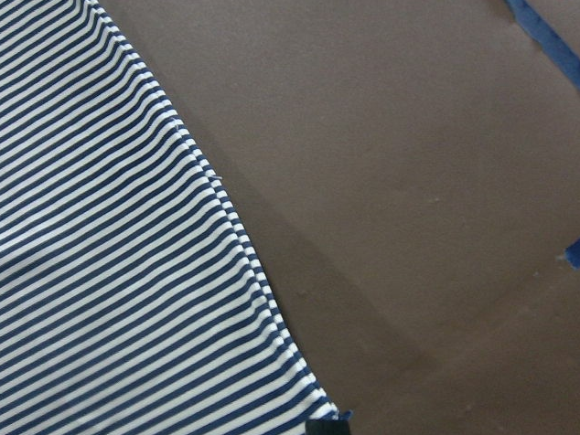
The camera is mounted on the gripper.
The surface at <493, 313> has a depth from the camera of 19 centimetres.
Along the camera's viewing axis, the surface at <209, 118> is 21 centimetres out.
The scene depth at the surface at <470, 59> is 20 centimetres.
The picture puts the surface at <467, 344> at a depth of 19 centimetres.
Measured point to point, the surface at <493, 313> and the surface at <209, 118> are 16 centimetres apart.
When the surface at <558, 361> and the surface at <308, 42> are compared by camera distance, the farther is the surface at <308, 42>.
